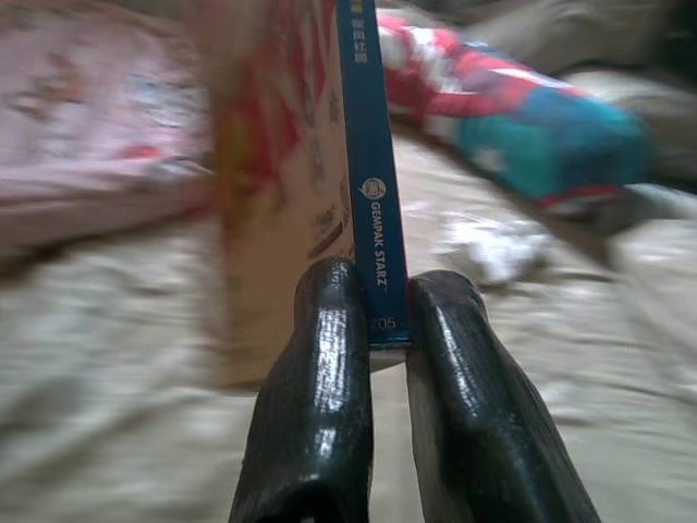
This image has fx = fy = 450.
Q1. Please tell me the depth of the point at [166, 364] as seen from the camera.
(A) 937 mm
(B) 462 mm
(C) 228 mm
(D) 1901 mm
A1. (B) 462 mm

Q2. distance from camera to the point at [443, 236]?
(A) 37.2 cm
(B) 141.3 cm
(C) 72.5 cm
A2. (C) 72.5 cm

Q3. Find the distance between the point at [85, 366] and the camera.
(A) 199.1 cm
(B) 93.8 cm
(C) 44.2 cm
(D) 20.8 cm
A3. (C) 44.2 cm

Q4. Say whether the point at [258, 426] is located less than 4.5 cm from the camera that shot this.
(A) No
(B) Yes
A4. (A) No

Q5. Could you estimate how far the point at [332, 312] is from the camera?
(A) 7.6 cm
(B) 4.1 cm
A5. (A) 7.6 cm

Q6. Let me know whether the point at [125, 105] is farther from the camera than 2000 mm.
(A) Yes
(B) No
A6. (B) No

